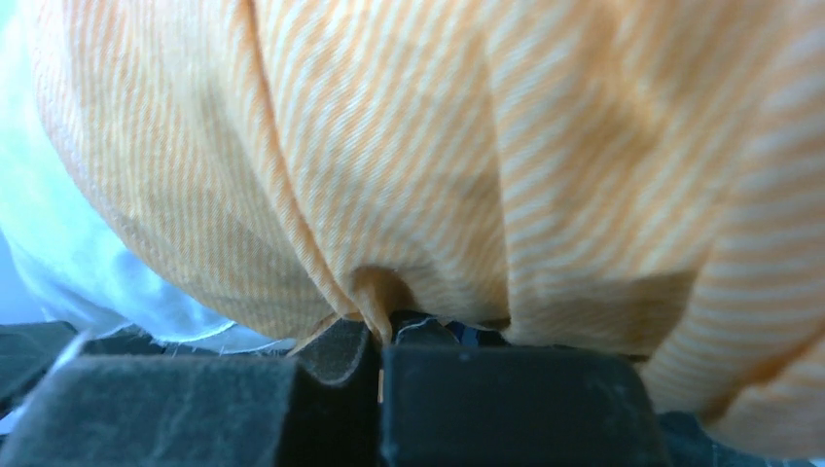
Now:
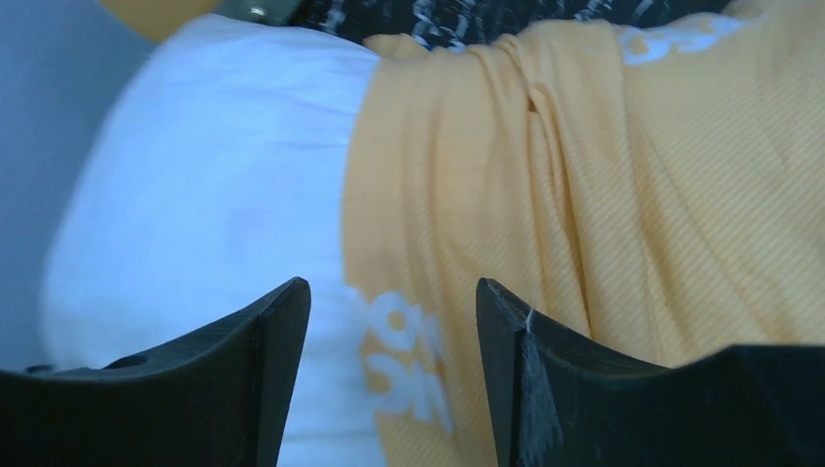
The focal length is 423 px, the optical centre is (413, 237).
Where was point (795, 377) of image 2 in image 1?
on the gripper
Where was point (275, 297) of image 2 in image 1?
on the gripper
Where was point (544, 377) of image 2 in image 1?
on the gripper
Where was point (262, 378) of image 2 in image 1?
on the gripper
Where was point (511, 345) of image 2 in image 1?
on the gripper
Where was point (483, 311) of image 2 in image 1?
on the gripper
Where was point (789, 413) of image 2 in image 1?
on the gripper
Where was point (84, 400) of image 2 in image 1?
on the gripper
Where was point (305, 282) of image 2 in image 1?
on the gripper
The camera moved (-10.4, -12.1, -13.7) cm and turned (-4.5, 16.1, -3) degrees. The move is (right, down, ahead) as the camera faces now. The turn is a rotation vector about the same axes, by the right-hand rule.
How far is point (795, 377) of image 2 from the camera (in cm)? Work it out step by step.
Same point in image 1: it moves with the camera, so can't triangulate
Depth by eye: about 3.2 cm
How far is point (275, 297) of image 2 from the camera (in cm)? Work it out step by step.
Same point in image 1: it moves with the camera, so can't triangulate
Depth by eye: about 12.1 cm
